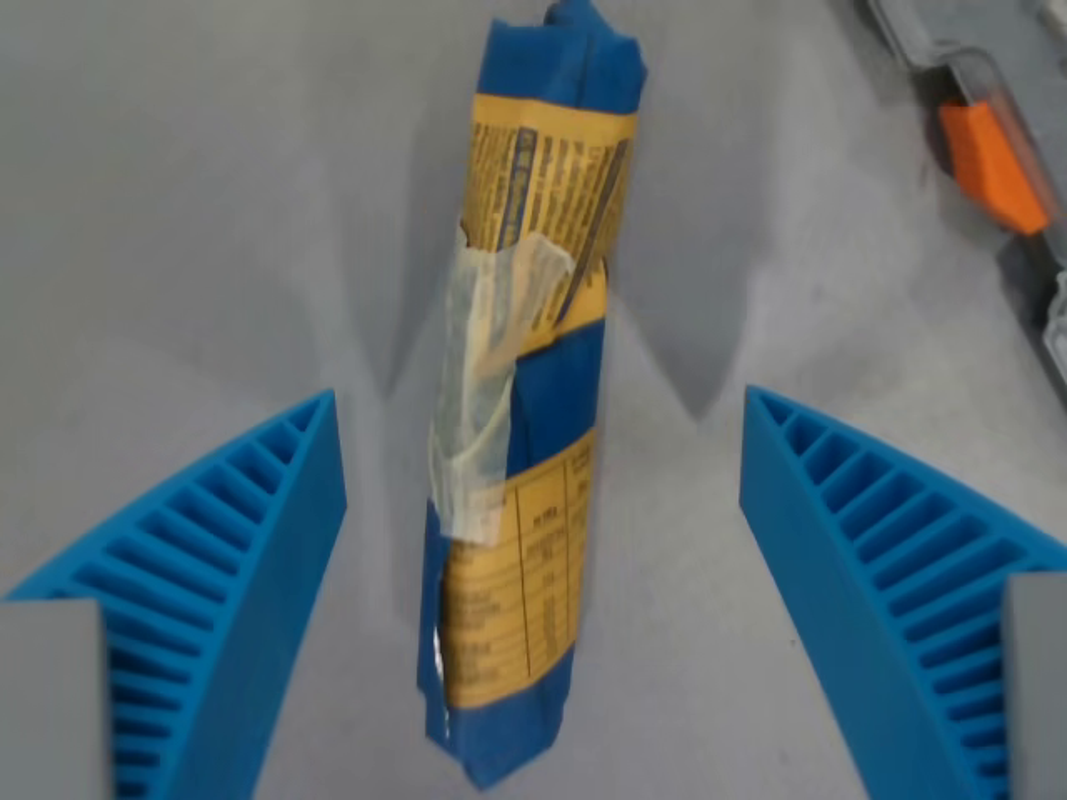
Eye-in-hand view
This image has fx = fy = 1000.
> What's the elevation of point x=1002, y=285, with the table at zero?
0.0 centimeters
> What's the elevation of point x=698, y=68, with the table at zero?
0.0 centimeters
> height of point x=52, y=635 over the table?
12.3 centimeters
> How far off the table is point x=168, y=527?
10.1 centimeters
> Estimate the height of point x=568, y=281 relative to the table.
2.8 centimeters
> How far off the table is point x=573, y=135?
3.9 centimeters
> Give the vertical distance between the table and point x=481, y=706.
3.5 centimeters
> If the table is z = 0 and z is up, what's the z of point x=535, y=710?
2.8 centimeters
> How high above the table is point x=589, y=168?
3.7 centimeters
